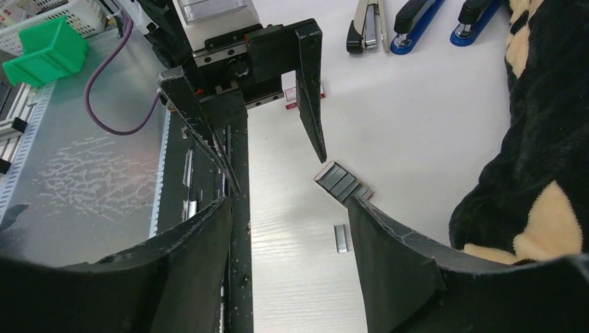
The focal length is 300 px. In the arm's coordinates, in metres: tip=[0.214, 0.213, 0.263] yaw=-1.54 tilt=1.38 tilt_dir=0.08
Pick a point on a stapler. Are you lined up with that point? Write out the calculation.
Stapler: pixel (360, 41)
Spot straight below the gripper: (342, 276)
Gap right in the picture: about 0.061 m
Gap up in the picture: about 0.368 m
Picture right, in the arm's axes = (cos(yaw), sin(yaw)) = (cos(-1.54), sin(-1.54)) = (0.031, -1.000)
Picture up, in the arm's axes = (-sin(yaw), cos(yaw)) = (1.000, 0.031)
Move = gap right * picture right + gap up * picture up = 0.061 * (0.031, -1.000) + 0.368 * (1.000, 0.031) = (0.370, -0.050) m
Target = tip + move = (0.214, 0.213) + (0.370, -0.050) = (0.584, 0.163) m
Length of the move = sqrt(0.370^2 + (-0.050)^2) = 0.373 m
Lined up (within 0.02 m)? 0.373 >= 0.02, so no
